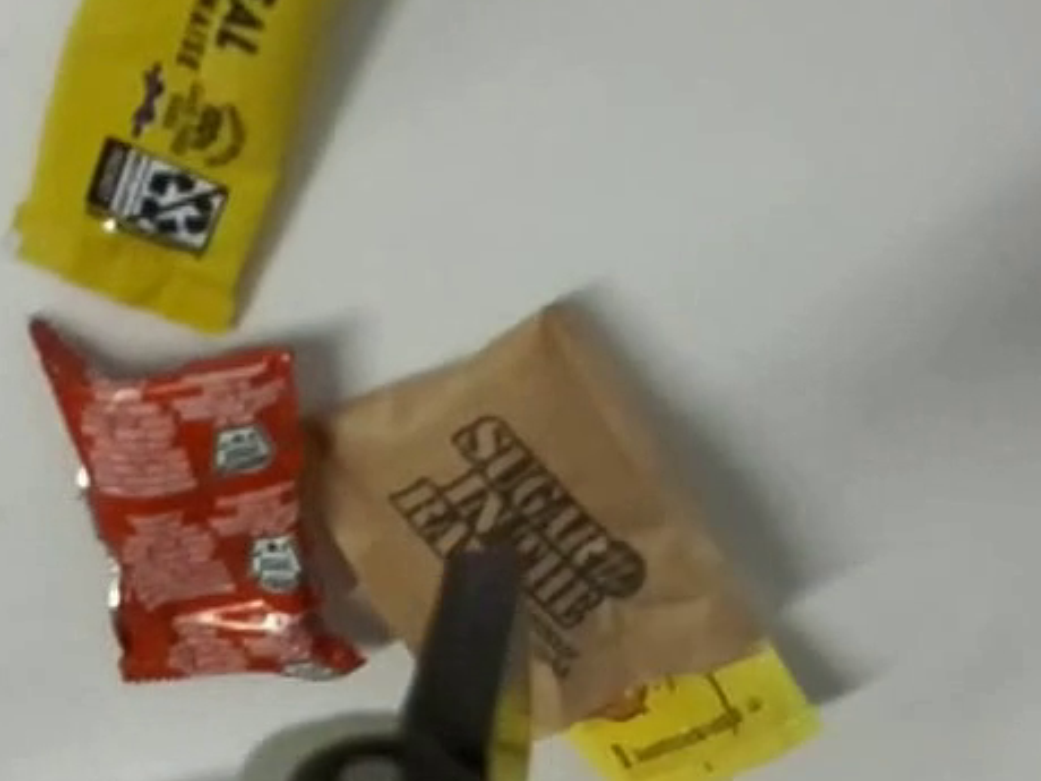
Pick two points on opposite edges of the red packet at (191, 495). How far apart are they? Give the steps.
Physical size ≈ 3.0 cm
Edge pixels: (93, 518), (303, 471)
Size in the image = √((303 − 93)² + (518 − 471)²) = 215 px
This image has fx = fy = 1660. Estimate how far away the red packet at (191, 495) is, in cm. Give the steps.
Depth = focal length × physical size / size in the image = 1660 × 3.0 / 215 = 23.2 cm
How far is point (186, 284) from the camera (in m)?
0.215
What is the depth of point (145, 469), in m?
0.226
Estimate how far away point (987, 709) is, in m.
0.279
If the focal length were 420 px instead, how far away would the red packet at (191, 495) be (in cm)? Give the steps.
Depth = focal length × physical size / size in the image = 420 × 3.0 / 215 = 5.9 cm
